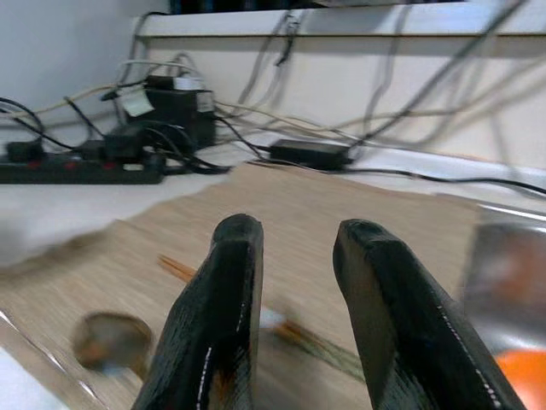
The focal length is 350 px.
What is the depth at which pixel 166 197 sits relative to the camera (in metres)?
0.432

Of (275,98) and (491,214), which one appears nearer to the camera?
(491,214)

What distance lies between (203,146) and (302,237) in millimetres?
351

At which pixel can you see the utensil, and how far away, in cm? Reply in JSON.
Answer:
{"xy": [184, 267], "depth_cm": 28.2}

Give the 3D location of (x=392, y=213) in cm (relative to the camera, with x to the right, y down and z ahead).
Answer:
(13.0, 1.2, 37.1)

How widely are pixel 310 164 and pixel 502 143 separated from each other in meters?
0.262

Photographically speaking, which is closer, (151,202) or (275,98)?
(151,202)

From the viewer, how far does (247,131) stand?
64.3 cm

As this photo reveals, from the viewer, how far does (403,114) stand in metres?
0.499

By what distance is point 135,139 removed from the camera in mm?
459

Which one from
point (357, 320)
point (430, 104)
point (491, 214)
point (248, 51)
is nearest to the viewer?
point (357, 320)

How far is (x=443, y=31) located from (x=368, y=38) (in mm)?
100

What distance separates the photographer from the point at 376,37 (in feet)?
1.579

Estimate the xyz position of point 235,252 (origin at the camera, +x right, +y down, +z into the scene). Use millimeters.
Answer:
(-8, 11, 75)

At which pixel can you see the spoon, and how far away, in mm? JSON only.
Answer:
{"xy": [111, 339], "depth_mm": 201}

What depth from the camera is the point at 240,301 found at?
6.3cm

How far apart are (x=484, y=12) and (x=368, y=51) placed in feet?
0.483

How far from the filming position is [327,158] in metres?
0.517

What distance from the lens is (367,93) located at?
1.712 ft
